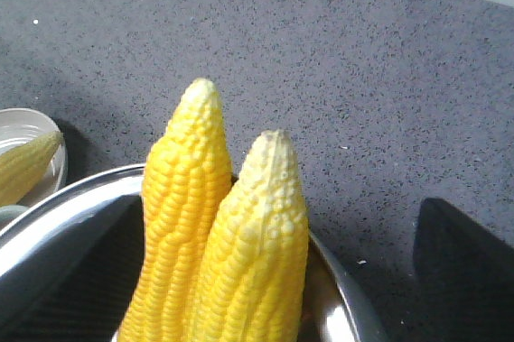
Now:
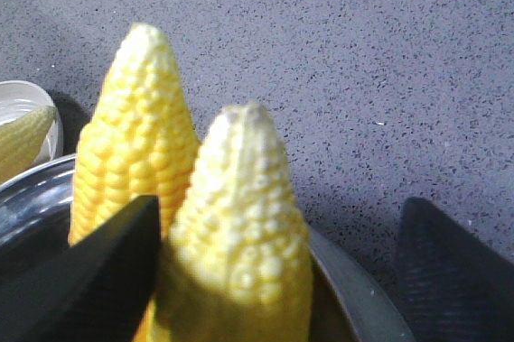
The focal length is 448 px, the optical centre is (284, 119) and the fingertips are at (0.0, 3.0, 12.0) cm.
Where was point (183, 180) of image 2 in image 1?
[222, 180]
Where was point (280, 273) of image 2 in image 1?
[292, 231]
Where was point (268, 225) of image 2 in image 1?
[287, 201]
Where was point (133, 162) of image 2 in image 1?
[192, 167]
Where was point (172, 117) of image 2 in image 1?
[217, 139]
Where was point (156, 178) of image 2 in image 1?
[206, 178]
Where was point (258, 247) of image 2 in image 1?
[280, 214]
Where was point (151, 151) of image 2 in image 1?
[204, 160]
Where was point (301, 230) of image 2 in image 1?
[304, 207]
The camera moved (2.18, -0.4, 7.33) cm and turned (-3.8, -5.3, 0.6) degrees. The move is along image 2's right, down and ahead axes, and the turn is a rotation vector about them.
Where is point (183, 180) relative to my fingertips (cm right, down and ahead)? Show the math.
Same point in image 1: (222, 180)
Lens distortion: small
Corrected for the turn = (222, 180) rotated by (3.8, 5.3, -0.6) degrees = (265, 150)
Shift in x = 265 − 183 = 82 px
Pixels from centre = 265 − 284 = -19 px
Depth = (focal length × move right − pixels from centre × move ahead) / shift = (448 × 2.18 − (-19) × 7.33) / 82 = (976.64 − (-139.27)) / 82 = 1115.91 / 82 = 13.6 cm
Right of the camera = (x − centre x) × depth / focal length = (183 − 284) × 13.6 / 448 = -3.1 cm
Down from the camera = (y − centre y) × depth / focal length = (180 − 119) × 13.6 / 448 = 1.9 cm
Offset = (right, down, depth) − fingertips = (-3.1, 1.9, 13.6) − (0.0, 3.0, 12.0) = (-3.1, -1.1, 1.6) cm
Between the fingers? no
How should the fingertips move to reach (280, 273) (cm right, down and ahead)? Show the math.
Same point in image 1: (292, 231)
Lens distortion: small
Corrected for the turn = (292, 231) rotated by (3.8, 5.3, -0.6) degrees = (334, 200)
Shift in y = 200 − 273 = -73 px
Pixels from centre = 200 − 119 = 81 px
Depth = (focal length × move down − pixels from centre × move ahead) / shift = (448 × (-0.4) − 81 × 7.33) / (-73) = (-179.2 − 593.73) / (-73) = -772.93 / (-73) = 10.6 cm
Right of the camera = (x − centre x) × depth / focal length = (280 − 284) × 10.6 / 448 = -0.1 cm
Down from the camera = (y − centre y) × depth / focal length = (273 − 119) × 10.6 / 448 = 3.6 cm
Offset = (right, down, depth) − fingertips = (-0.1, 3.6, 10.6) − (0.0, 3.0, 12.0) = (-0.1, 0.6, -1.4) cm
Between the fingers? yes
